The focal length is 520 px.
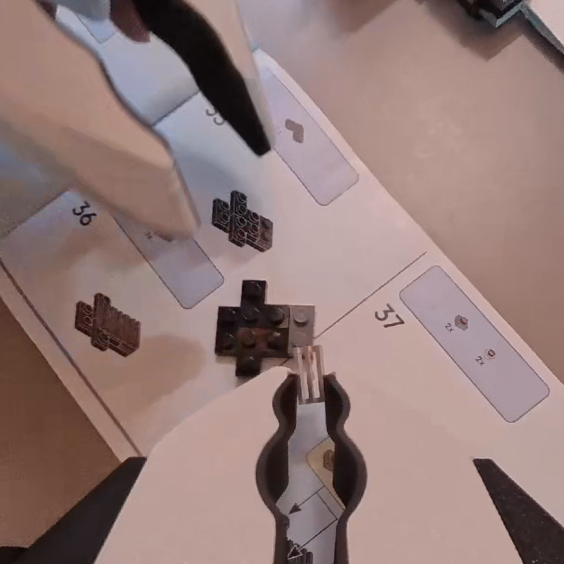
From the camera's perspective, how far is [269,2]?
0.224m

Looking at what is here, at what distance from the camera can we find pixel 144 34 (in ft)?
0.601

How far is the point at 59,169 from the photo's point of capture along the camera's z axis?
0.130 m

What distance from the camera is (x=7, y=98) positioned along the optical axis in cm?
11.7

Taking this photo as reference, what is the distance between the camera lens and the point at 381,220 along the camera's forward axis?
182 millimetres

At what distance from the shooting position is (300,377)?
0.477ft

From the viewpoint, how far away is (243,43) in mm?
155

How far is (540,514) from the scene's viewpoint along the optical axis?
7.5cm

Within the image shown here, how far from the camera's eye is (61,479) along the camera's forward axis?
163mm
